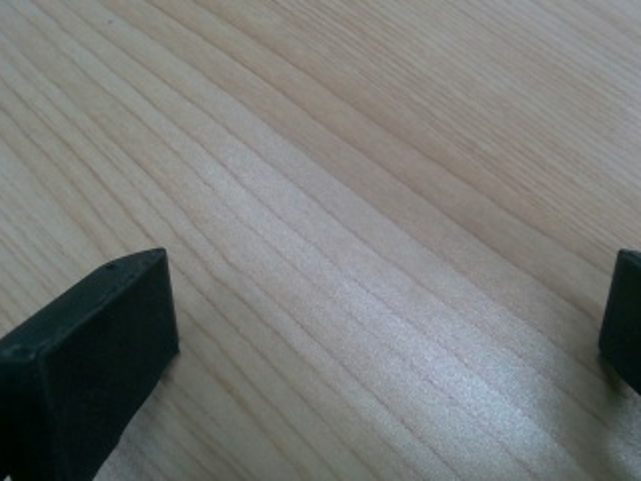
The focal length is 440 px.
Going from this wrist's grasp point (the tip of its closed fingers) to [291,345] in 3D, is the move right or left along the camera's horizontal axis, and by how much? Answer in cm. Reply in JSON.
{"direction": "left", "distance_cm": 2.2}

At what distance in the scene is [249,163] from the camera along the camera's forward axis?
119mm

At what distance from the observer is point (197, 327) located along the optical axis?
99mm

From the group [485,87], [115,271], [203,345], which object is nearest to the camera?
[115,271]

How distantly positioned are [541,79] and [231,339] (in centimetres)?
11.5

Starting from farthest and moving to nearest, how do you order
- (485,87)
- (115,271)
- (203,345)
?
(485,87) > (203,345) > (115,271)

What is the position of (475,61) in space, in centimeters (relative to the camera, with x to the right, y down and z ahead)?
(4.8, -5.6, 13.2)

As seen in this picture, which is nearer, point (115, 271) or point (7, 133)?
point (115, 271)

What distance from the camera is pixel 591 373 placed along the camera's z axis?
0.291 ft

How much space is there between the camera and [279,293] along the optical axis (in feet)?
0.332

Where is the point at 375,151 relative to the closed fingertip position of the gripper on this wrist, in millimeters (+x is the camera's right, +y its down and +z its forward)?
(-1, -31, 6)

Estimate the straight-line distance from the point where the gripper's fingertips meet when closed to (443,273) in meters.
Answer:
0.017

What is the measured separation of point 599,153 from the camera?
114 mm

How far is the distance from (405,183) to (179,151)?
6.2 centimetres

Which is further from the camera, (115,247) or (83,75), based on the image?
(83,75)

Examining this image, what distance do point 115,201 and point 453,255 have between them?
8.7 centimetres

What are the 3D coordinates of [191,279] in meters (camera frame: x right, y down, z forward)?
(-0.030, 0.009, 0.104)

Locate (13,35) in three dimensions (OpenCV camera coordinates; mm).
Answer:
(-99, -67, 147)

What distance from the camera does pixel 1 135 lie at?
0.419 feet

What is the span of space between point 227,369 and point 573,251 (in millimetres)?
85

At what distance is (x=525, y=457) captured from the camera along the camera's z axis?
0.083 metres

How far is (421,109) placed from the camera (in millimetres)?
124

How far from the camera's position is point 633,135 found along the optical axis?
0.116 m

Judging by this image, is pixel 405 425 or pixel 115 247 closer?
pixel 405 425

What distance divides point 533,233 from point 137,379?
9.2cm

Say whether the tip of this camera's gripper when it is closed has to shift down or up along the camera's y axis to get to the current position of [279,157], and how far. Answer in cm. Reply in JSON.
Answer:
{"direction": "up", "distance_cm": 2.9}

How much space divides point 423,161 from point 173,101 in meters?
0.075
